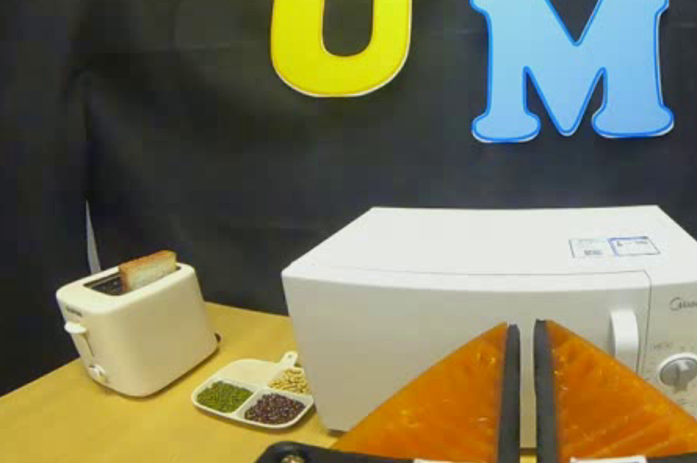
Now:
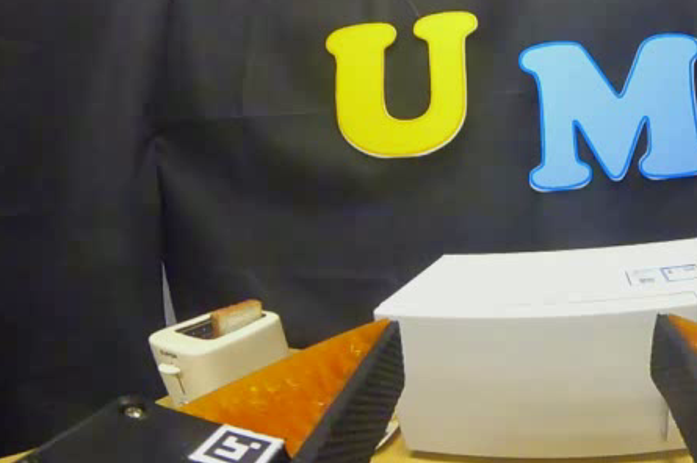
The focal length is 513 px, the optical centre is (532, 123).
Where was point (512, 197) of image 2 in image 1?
[453, 146]
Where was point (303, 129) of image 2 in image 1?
[235, 62]
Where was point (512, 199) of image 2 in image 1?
[453, 148]
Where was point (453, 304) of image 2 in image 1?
[373, 268]
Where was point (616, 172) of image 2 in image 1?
[566, 127]
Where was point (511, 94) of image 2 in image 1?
[459, 34]
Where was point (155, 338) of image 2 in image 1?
[62, 293]
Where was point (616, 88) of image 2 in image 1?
[573, 35]
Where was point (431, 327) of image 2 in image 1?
[339, 293]
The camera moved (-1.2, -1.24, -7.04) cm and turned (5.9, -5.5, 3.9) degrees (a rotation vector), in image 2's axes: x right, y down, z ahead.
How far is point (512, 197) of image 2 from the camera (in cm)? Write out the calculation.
In image 1: (453, 146)
Lens distortion: too large to triangulate
Depth ≈ 90.4 cm
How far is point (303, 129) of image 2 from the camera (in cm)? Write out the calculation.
In image 1: (235, 62)
Lens distortion: too large to triangulate
Depth ≈ 93.5 cm
